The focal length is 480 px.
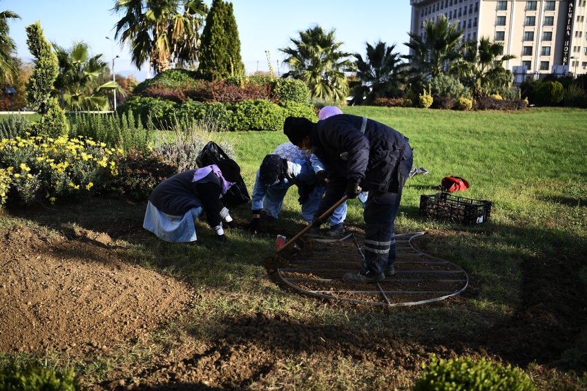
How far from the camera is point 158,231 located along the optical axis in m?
5.28

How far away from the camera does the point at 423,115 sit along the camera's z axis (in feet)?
68.1

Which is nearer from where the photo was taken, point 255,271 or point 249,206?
point 255,271

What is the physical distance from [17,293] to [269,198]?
3.19 m

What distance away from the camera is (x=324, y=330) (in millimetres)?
3467

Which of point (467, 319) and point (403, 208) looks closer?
point (467, 319)

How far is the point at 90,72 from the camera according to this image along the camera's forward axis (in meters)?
18.1

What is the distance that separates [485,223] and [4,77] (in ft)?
48.7

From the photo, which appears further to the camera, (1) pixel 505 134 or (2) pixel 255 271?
(1) pixel 505 134

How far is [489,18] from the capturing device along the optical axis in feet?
228

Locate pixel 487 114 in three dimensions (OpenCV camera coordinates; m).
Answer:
(8.89, -3.71, 21.75)

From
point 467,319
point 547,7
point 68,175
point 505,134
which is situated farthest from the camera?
point 547,7

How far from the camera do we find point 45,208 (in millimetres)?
6242

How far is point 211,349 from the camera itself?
3182 mm

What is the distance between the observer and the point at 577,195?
7703mm

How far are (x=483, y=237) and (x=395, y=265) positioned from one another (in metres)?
1.52

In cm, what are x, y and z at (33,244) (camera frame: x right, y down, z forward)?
(-264, 50, 482)

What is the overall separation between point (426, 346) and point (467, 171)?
7.15 metres

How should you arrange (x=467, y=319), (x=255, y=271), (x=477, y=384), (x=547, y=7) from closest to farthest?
(x=477, y=384), (x=467, y=319), (x=255, y=271), (x=547, y=7)

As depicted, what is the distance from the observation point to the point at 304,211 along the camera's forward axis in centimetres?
624

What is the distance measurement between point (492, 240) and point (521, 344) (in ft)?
8.11

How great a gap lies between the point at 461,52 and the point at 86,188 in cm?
2874

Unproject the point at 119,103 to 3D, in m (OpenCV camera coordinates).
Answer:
(-13.94, -7.37, 38.00)
